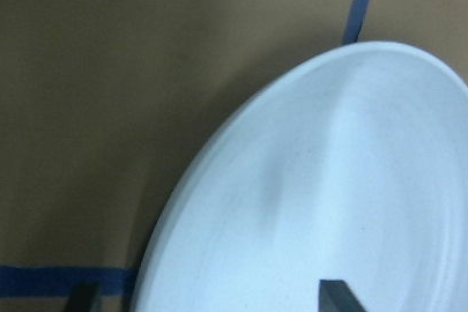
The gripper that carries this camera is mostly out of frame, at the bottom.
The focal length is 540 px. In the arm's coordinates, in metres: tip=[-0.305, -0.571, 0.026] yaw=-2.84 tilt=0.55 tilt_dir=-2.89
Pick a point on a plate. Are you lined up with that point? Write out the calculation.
Plate: pixel (355, 172)
Spot straight below the gripper: (163, 274)
Error right in the image ≈ 0.098 m
Error up in the image ≈ 0.021 m
Image right, in the arm's axes = (cos(yaw), sin(yaw)) = (cos(-2.84), sin(-2.84)) = (-0.955, -0.297)
Image up, in the arm's axes = (-sin(yaw), cos(yaw)) = (0.297, -0.955)
Move = error right × image right + error up × image up = 0.098 × (-0.955, -0.297) + 0.021 × (0.297, -0.955) = (-0.087, -0.049) m
Goal = tip + move = (-0.305, -0.571) + (-0.087, -0.049) = (-0.392, -0.620) m
Distance to move = √((-0.087)² + (-0.049)²) = 0.100 m
Lined up (within 0.02 m)? 0.100 ≥ 0.02, so no
